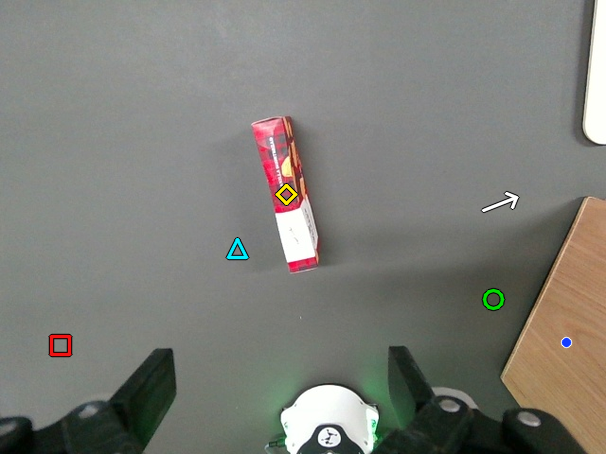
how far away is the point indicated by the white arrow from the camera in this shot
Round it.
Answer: 0.58 meters
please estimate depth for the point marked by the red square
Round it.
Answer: 0.70 meters
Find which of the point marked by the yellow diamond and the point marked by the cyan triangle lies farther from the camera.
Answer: The point marked by the cyan triangle
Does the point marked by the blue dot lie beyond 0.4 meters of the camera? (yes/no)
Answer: Yes
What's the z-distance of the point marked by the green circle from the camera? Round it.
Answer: 0.63 meters
